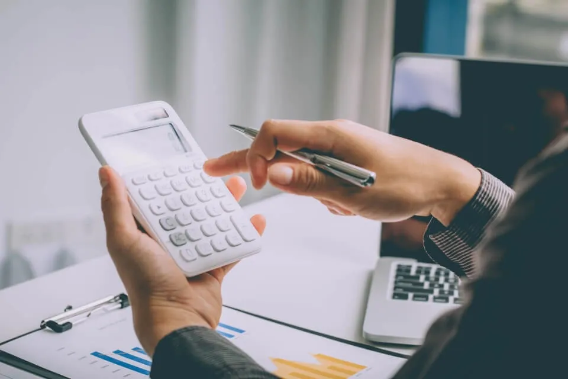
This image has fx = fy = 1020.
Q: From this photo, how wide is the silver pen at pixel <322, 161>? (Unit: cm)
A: 1.3
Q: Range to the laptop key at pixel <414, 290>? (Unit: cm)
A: 122.1
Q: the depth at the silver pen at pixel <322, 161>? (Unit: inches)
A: 38.0
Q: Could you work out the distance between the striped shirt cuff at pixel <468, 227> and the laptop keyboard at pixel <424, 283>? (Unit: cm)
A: 23.4
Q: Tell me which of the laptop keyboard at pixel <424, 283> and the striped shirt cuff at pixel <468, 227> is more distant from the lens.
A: laptop keyboard
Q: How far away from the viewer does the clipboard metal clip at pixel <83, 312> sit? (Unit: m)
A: 1.133
